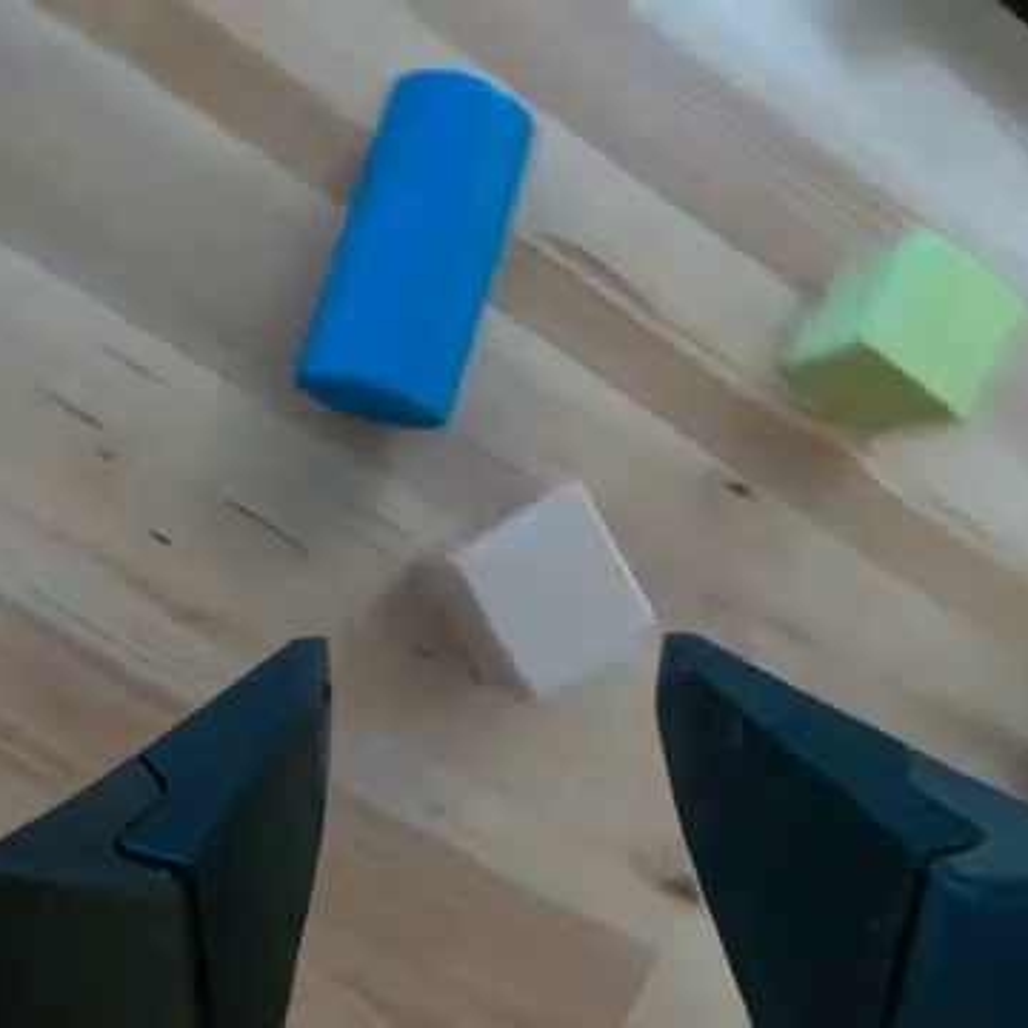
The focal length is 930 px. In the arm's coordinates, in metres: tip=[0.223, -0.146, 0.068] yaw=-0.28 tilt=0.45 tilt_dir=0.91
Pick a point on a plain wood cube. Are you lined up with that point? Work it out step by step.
Plain wood cube: pixel (549, 609)
Spot straight below the gripper: (400, 628)
Offset right in the picture ~ 0.023 m
Offset up in the picture ~ 0.004 m
Picture right, in the arm's axes = (cos(yaw), sin(yaw)) = (cos(-0.28), sin(-0.28)) = (0.961, -0.276)
Picture up, in the arm's axes = (-sin(yaw), cos(yaw)) = (0.276, 0.961)
Move = offset right * picture right + offset up * picture up = 0.023 * (0.961, -0.276) + 0.004 * (0.276, 0.961) = (0.023, -0.003) m
New position = tip + move = (0.223, -0.146) + (0.023, -0.003) = (0.246, -0.149) m
Distance to move = sqrt(0.023**2 + (-0.003)**2) = 0.023 m
Lined up (within 0.02 m)? 0.023 >= 0.02, so no
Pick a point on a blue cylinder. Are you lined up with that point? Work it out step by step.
Blue cylinder: pixel (389, 341)
Spot straight below the gripper: (400, 628)
Offset right in the picture ~ -0.008 m
Offset up in the picture ~ 0.052 m
Picture right, in the arm's axes = (cos(yaw), sin(yaw)) = (cos(-0.28), sin(-0.28)) = (0.961, -0.276)
Picture up, in the arm's axes = (-sin(yaw), cos(yaw)) = (0.276, 0.961)
Move = offset right * picture right + offset up * picture up = -0.008 * (0.961, -0.276) + 0.052 * (0.276, 0.961) = (0.007, 0.052) m
New position = tip + move = (0.223, -0.146) + (0.007, 0.052) = (0.230, -0.094) m
Distance to move = sqrt(0.007**2 + 0.052**2) = 0.052 m
Lined up (within 0.02 m)? 0.052 >= 0.02, so no
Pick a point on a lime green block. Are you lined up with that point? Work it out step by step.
Lime green block: pixel (892, 361)
Spot straight below the gripper: (400, 628)
Offset right in the picture ~ 0.095 m
Offset up in the picture ~ 0.053 m
Picture right, in the arm's axes = (cos(yaw), sin(yaw)) = (cos(-0.28), sin(-0.28)) = (0.961, -0.276)
Picture up, in the arm's axes = (-sin(yaw), cos(yaw)) = (0.276, 0.961)
Move = offset right * picture right + offset up * picture up = 0.095 * (0.961, -0.276) + 0.053 * (0.276, 0.961) = (0.106, 0.025) m
New position = tip + move = (0.223, -0.146) + (0.106, 0.025) = (0.329, -0.121) m
Distance to move = sqrt(0.106**2 + 0.025**2) = 0.109 m
Lined up (within 0.02 m)? 0.109 >= 0.02, so no
